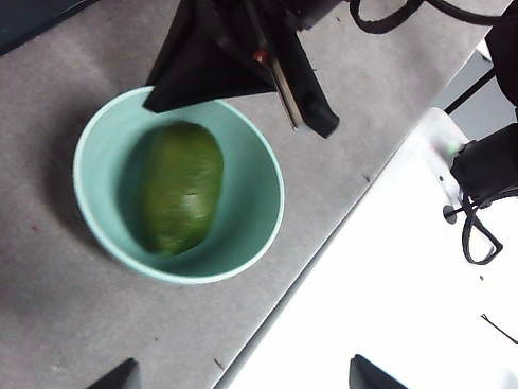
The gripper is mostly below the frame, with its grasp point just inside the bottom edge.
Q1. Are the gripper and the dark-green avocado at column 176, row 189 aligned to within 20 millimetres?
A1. No.

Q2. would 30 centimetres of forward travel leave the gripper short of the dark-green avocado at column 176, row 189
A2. No.

